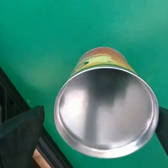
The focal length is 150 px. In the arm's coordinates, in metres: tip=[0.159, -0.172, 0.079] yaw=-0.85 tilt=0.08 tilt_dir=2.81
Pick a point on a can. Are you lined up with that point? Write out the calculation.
Can: at (106, 112)
Where the gripper would land: (98, 111)
Offset right in the picture ≈ 0.005 m
Offset up in the picture ≈ 0.007 m
Picture right, in the arm's axes = (cos(yaw), sin(yaw)) = (cos(-0.85), sin(-0.85)) = (0.660, -0.751)
Picture up, in the arm's axes = (-sin(yaw), cos(yaw)) = (0.751, 0.660)
Move = offset right × picture right + offset up × picture up = 0.005 × (0.660, -0.751) + 0.007 × (0.751, 0.660) = (0.009, 0.001) m
New position = tip + move = (0.159, -0.172) + (0.009, 0.001) = (0.168, -0.171) m
Distance to move = √(0.009² + 0.001²) = 0.009 m
Lined up (within 0.02 m)? 0.009 < 0.02, so yes
